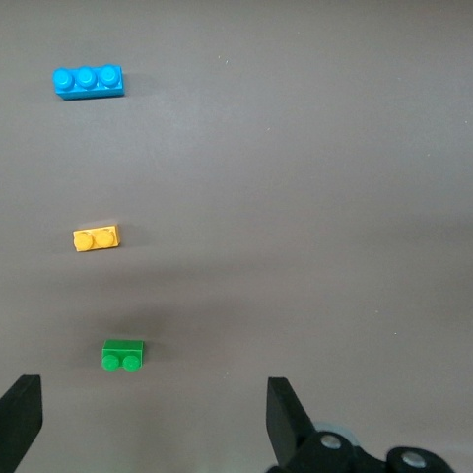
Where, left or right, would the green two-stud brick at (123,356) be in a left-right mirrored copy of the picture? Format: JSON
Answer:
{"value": "right"}
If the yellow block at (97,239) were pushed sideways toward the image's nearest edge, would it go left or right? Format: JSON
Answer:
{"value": "left"}
